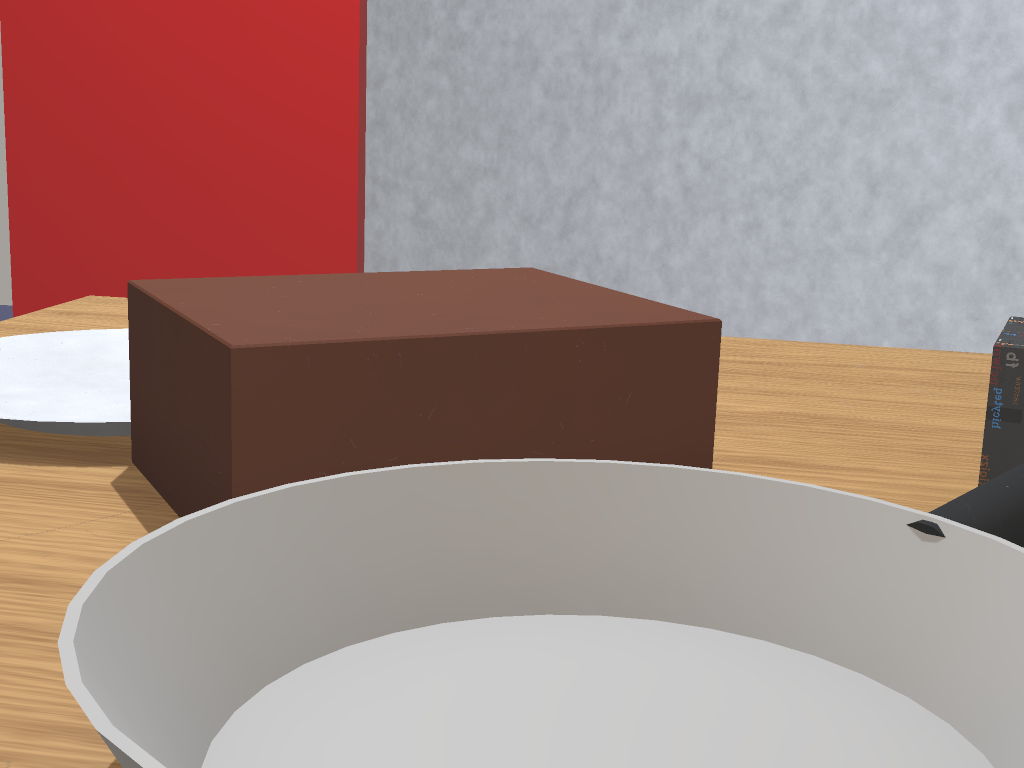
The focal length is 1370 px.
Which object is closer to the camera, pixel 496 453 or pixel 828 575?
pixel 828 575

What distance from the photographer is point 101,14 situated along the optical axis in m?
2.104

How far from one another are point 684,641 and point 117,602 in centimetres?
16.3

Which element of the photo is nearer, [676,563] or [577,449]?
[676,563]

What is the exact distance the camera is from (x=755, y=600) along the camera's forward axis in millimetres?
401

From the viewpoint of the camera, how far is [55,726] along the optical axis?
13.30 inches

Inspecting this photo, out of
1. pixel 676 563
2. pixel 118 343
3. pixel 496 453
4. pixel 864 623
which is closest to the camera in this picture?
pixel 864 623

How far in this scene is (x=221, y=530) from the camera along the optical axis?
1.195 ft

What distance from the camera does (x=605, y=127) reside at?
3.908 metres

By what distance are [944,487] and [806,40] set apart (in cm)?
301.2

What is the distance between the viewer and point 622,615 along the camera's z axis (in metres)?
0.410

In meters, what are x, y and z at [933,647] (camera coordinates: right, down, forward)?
(0.112, 0.070, 0.363)

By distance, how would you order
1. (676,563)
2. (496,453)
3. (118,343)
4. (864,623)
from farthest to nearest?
1. (118,343)
2. (496,453)
3. (676,563)
4. (864,623)

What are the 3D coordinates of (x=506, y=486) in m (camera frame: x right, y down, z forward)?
(-0.002, 0.031, 0.420)

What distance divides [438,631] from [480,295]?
0.183 m

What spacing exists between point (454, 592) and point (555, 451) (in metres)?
0.094

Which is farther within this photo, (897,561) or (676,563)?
(676,563)

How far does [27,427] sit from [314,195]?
4.997 ft

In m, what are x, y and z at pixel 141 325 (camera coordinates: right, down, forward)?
(-0.145, -0.023, 0.535)

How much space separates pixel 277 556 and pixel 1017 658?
0.636 ft

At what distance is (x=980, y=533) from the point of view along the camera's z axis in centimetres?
36.8

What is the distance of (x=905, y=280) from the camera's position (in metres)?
3.283

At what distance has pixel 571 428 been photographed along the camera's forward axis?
486 millimetres
